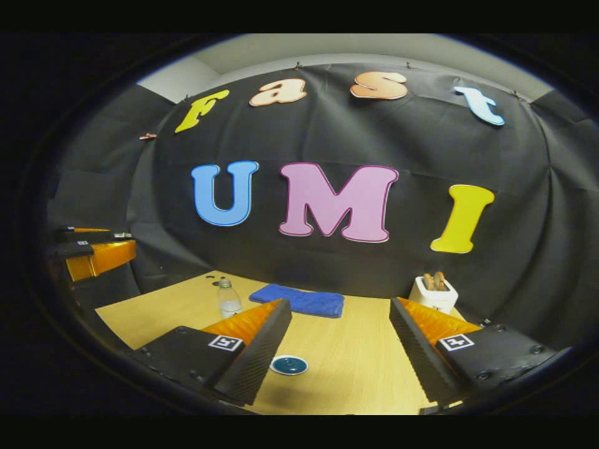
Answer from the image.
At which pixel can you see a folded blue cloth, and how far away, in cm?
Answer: x=299, y=300, 72.1 cm
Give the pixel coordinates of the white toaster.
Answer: x=434, y=297
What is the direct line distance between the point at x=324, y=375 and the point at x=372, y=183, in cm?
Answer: ~64.9 cm.
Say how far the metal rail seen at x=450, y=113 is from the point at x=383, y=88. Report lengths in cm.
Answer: Metal rail not found.
